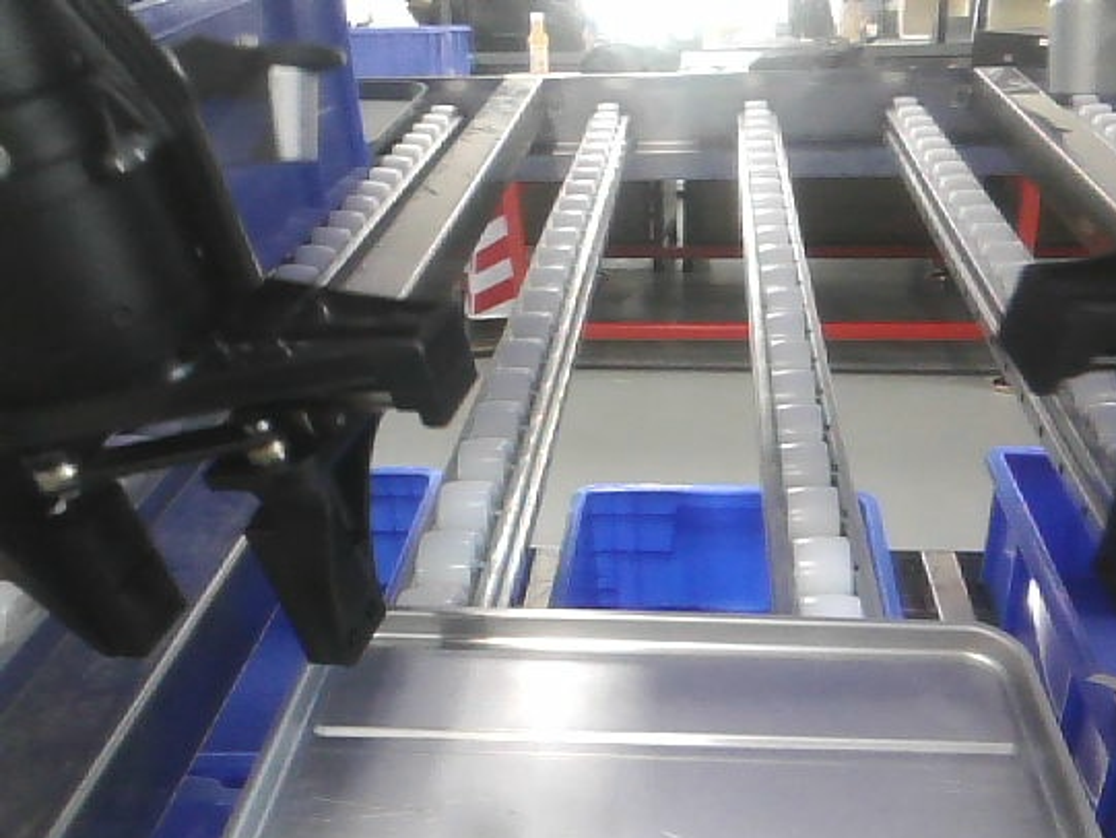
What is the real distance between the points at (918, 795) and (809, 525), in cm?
14.8
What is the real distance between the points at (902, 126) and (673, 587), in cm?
53.9
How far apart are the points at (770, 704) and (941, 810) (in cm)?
6.3
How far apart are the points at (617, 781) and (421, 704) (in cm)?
7.2
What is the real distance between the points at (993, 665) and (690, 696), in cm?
10.3
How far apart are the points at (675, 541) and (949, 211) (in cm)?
47.9
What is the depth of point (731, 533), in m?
1.11
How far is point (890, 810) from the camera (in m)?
0.29
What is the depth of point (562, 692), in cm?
33.5
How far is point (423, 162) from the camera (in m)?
0.94
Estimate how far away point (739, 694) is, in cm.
33.5
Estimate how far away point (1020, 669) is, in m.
0.33
